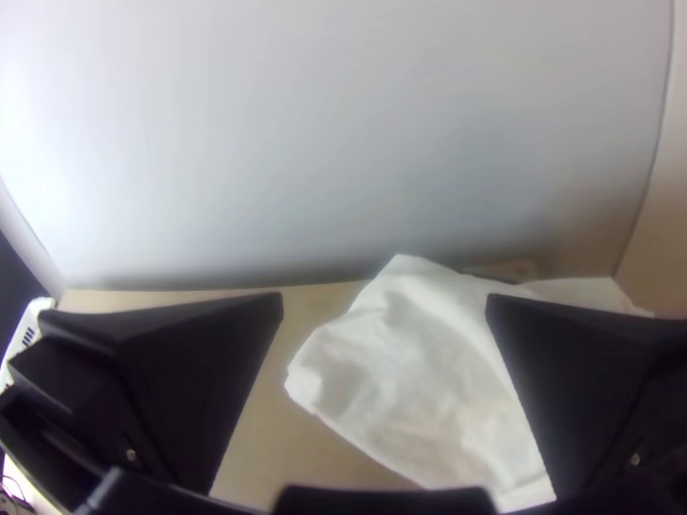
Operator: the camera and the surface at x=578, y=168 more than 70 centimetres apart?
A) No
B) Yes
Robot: A
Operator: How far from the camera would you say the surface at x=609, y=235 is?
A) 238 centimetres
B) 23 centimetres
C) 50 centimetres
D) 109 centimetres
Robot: C
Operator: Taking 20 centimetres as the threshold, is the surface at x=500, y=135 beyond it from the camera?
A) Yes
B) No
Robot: A
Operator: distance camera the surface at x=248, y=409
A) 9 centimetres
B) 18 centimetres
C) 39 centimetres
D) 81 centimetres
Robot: C
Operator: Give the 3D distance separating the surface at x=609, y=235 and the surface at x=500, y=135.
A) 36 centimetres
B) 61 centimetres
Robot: A
